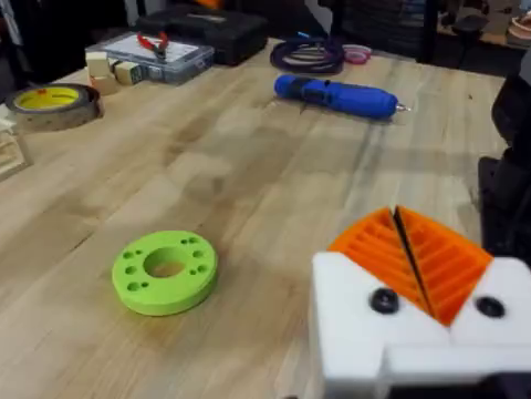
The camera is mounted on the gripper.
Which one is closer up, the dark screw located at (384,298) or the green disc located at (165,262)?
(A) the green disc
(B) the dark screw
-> (B) the dark screw
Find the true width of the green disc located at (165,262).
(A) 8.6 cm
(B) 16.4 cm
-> (A) 8.6 cm
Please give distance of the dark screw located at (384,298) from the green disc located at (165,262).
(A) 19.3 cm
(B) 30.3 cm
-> (B) 30.3 cm
